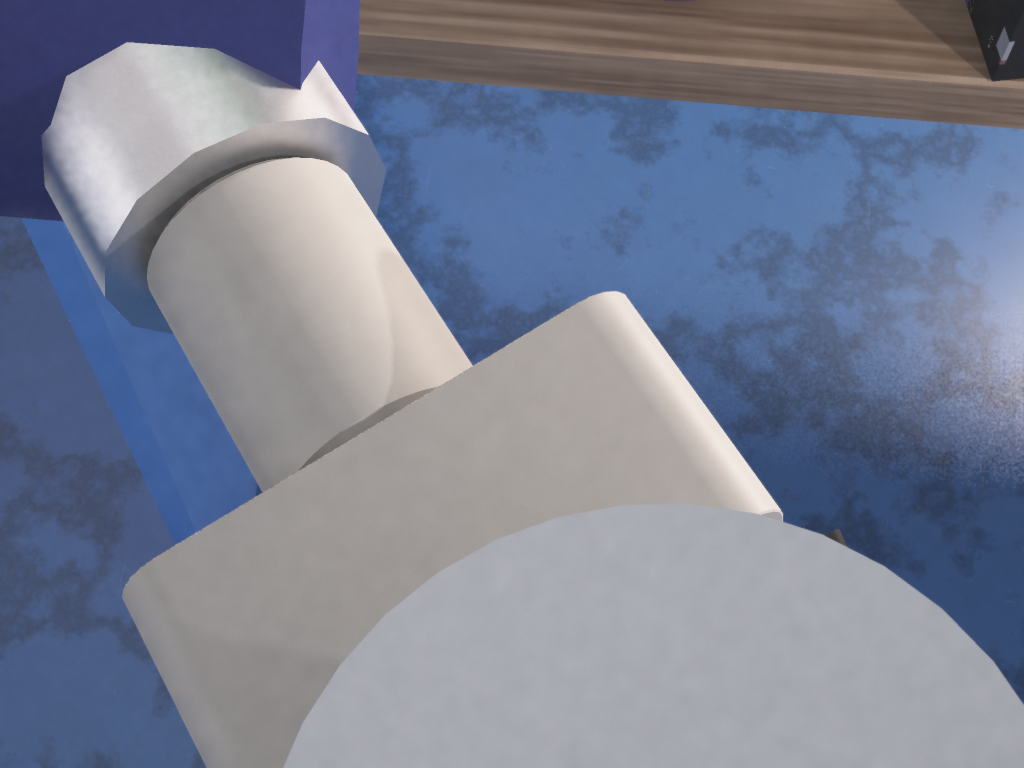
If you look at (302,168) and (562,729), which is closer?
(562,729)

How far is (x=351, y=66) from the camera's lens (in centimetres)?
45.7

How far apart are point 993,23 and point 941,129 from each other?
0.943 m

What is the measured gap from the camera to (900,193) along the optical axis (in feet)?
4.962

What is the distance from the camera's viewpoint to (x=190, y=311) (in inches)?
14.41

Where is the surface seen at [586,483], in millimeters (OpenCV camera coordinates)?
(15, 20, 326)

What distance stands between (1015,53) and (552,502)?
0.387 metres

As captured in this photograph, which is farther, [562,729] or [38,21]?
[38,21]

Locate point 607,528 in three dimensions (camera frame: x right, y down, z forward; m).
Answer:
(0.011, 0.017, 0.187)

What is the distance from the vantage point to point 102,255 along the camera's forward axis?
0.374 meters

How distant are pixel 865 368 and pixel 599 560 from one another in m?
1.280

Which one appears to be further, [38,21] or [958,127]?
[958,127]

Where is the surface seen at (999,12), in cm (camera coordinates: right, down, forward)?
(18.8, -14.4, 62.8)

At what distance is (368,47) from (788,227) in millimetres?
890

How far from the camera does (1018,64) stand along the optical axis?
0.635 meters

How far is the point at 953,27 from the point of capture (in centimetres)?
65.6

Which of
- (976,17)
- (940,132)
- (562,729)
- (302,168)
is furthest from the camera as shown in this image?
(940,132)

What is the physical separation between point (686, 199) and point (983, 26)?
2.827 ft

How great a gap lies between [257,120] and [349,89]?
9.6 centimetres

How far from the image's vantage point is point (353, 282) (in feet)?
1.169

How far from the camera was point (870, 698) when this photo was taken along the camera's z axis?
0.175 m

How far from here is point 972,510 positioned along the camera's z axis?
136.9 cm

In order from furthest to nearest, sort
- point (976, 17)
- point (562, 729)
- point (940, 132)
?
point (940, 132) → point (976, 17) → point (562, 729)
